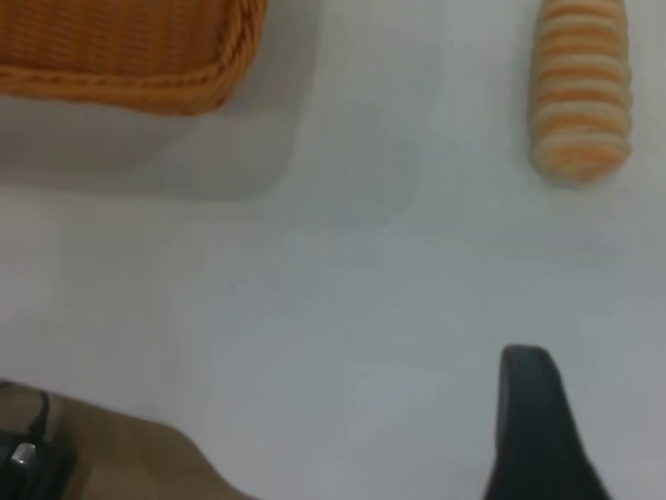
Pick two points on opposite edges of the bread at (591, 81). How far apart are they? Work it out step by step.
Real size ≈ 6.0 cm
Opposite edges: (532, 81), (630, 81)
Size in the image = 630 − 532 = 98 px
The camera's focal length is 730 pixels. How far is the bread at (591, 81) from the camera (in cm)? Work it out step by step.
Depth = focal length × real size / size in the image = 730 × 6.0 / 98 = 44.7 cm
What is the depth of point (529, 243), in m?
0.458
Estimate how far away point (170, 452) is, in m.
1.234
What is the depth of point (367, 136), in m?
0.485
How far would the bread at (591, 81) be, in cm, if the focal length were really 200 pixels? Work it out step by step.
Depth = focal length × real size / size in the image = 200 × 6.0 / 98 = 12.2 cm
